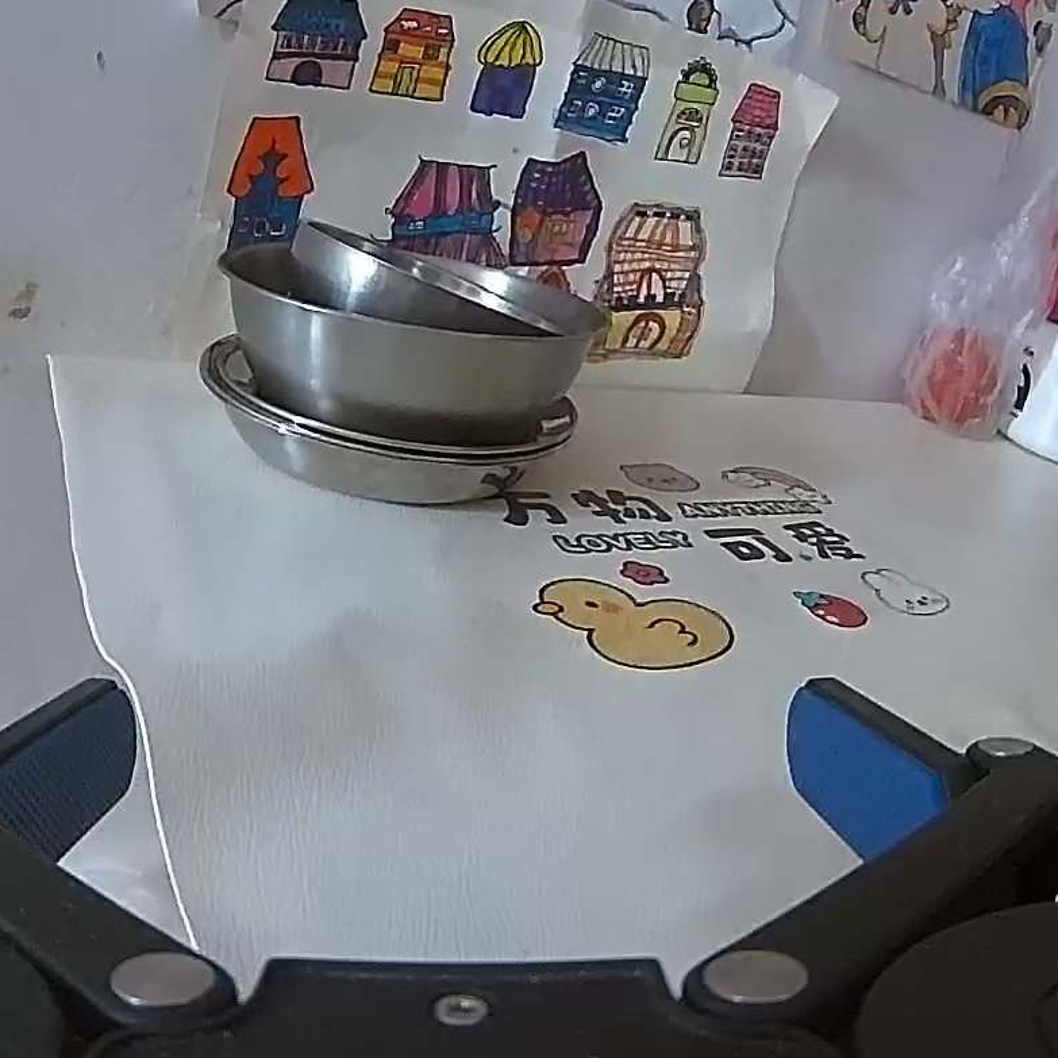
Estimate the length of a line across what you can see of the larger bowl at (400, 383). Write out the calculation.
True size ~ 13.0 cm
Edge pixels: (234, 314), (549, 405)
Size in pixels = sqrt((549 - 234)**2 + (405 - 314)**2) = 328 px
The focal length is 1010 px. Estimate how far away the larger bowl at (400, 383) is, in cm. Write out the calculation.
Distance = focal length * true size / size in pixels = 1010 * 13.0 / 328 = 40.0 cm
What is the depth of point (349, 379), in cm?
37.5
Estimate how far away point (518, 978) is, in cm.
6.1
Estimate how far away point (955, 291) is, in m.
0.676
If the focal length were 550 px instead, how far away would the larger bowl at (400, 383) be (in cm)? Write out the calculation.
Distance = focal length * true size / size in pixels = 550 * 13.0 / 328 = 21.8 cm
